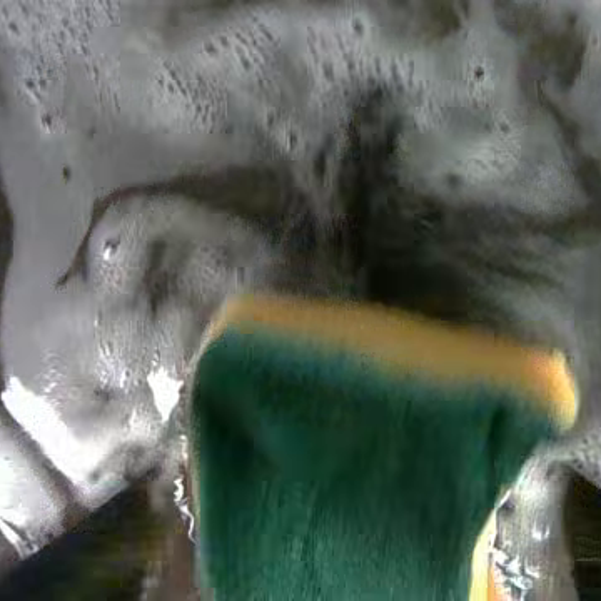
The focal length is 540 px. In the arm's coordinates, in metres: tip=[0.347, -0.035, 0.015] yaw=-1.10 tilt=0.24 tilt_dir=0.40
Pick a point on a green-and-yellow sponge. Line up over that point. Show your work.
Green-and-yellow sponge: at (361, 451)
Going straight down, the gripper lands at: (357, 493)
Error right in the picture ≈ 0.001 m
Error up in the picture ≈ 0.015 m
Picture right, in the arm's axes = (cos(yaw), sin(yaw)) = (cos(-1.10), sin(-1.10)) = (0.454, -0.891)
Picture up, in the arm's axes = (-sin(yaw), cos(yaw)) = (0.891, 0.454)
Move = error right · picture right + error up · picture up = 0.001 · (0.454, -0.891) + 0.015 · (0.891, 0.454) = (0.014, 0.006) m
Target = tip + move = (0.347, -0.035) + (0.014, 0.006) = (0.361, -0.029) m
Length of the move = √(0.014² + 0.006²) = 0.015 m
Lined up before the move (within 0.02 m)? 0.015 < 0.02, so yes
